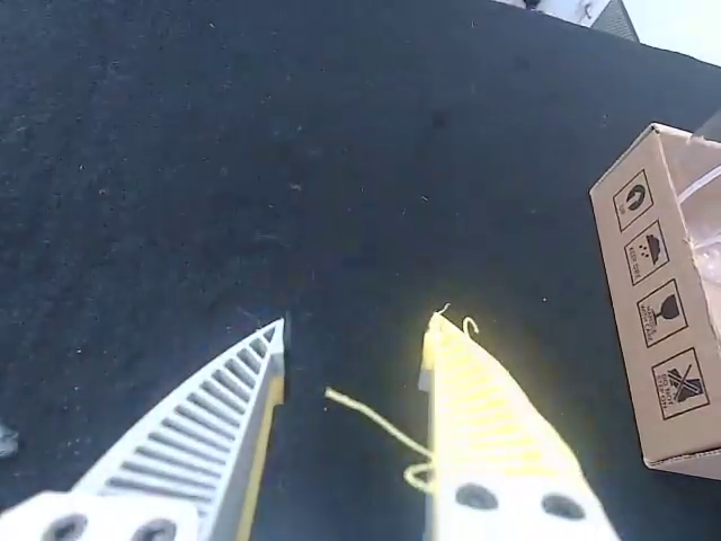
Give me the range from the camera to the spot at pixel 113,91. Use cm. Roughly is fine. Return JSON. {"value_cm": 25}
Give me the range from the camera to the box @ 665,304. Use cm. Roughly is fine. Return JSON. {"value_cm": 22}
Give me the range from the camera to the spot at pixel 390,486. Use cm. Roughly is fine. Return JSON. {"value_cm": 18}
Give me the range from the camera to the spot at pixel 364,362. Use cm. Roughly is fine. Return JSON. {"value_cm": 20}
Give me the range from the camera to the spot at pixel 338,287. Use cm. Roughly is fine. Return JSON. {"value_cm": 22}
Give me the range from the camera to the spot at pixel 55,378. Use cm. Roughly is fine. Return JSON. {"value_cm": 17}
